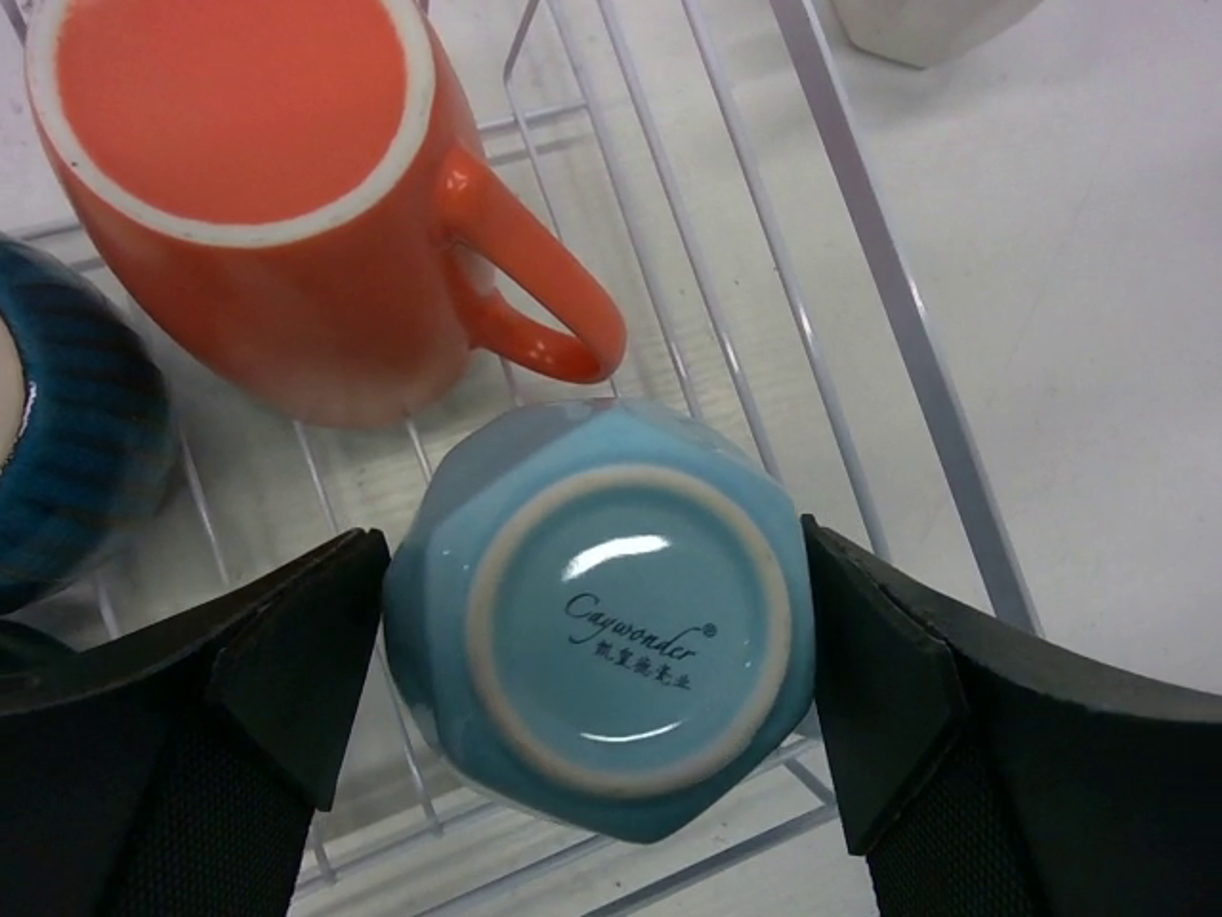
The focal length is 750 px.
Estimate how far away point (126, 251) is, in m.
0.114
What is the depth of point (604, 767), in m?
0.101
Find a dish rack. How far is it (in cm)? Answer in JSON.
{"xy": [621, 106], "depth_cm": 25.8}
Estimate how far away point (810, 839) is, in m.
0.241
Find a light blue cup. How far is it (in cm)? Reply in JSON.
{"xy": [600, 610], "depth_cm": 10.4}
